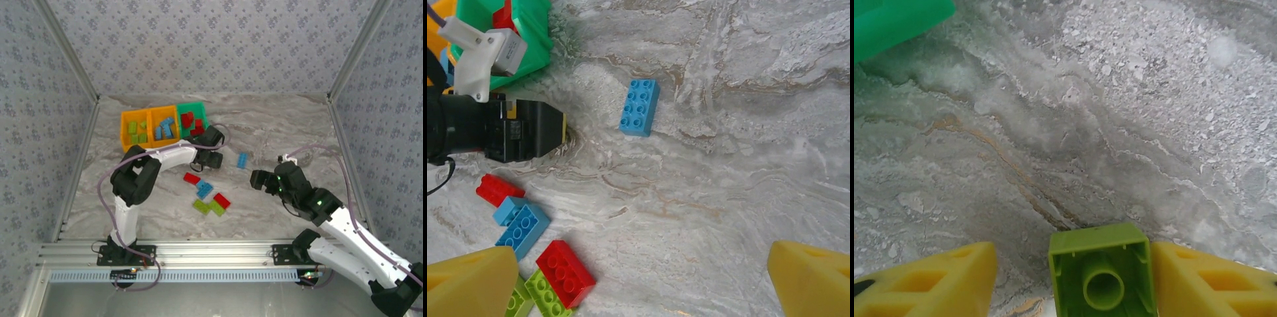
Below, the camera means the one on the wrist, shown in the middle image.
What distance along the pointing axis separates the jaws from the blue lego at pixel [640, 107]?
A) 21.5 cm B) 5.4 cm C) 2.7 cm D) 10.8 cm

A

